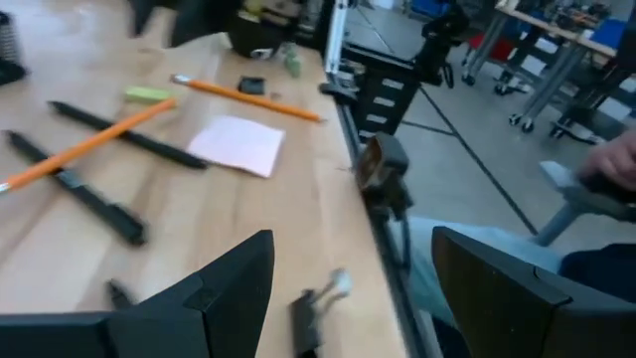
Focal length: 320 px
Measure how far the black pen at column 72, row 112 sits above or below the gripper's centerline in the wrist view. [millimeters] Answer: up by 19
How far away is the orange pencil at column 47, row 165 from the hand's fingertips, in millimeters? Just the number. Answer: 213
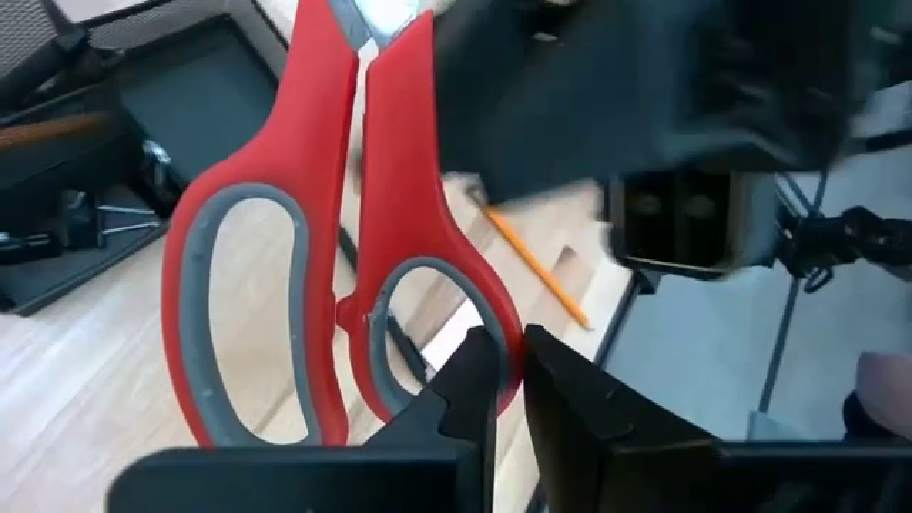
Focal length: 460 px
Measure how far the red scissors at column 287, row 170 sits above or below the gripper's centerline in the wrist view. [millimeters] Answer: up by 41
